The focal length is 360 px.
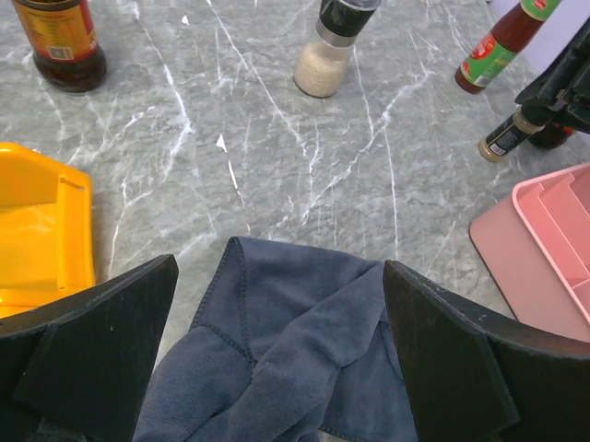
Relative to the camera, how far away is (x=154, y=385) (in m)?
0.269

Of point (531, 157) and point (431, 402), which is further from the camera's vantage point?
point (531, 157)

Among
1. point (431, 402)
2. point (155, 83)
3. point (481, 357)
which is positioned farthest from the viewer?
point (155, 83)

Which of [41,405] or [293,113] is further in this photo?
[293,113]

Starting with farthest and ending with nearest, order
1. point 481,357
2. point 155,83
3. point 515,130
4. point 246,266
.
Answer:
point 515,130 > point 155,83 > point 246,266 > point 481,357

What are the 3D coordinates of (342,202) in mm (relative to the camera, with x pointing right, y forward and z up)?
(56, 413, 24)

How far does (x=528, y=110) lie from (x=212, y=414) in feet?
1.565

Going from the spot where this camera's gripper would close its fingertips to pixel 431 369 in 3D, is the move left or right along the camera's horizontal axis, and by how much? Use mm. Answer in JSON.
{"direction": "right", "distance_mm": 43}

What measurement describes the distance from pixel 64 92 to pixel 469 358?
442mm

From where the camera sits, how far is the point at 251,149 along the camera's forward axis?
409 millimetres

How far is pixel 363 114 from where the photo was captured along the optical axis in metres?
0.481

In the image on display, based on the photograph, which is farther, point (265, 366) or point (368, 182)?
point (368, 182)

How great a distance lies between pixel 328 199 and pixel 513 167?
306mm

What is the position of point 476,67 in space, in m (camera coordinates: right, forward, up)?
(0.272, 0.533, 0.232)

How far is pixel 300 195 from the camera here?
40.1cm

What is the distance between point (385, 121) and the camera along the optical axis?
0.487m

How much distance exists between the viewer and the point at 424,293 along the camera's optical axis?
0.104 m

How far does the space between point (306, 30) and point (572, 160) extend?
0.462 meters

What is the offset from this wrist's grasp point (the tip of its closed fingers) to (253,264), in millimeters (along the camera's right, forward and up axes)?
(-32, 185, -21)

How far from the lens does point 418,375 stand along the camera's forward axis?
108 mm

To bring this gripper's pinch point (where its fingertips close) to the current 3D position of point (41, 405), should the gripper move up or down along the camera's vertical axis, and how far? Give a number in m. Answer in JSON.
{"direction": "down", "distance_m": 0.019}

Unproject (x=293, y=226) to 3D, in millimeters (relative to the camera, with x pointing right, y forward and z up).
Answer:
(0, 383, -4)

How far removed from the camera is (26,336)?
6.8 centimetres

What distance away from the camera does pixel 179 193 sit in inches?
14.31

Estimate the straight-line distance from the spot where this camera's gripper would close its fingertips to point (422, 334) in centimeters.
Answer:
6.5

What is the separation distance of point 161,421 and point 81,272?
0.127 meters

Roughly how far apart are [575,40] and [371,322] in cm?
35.2
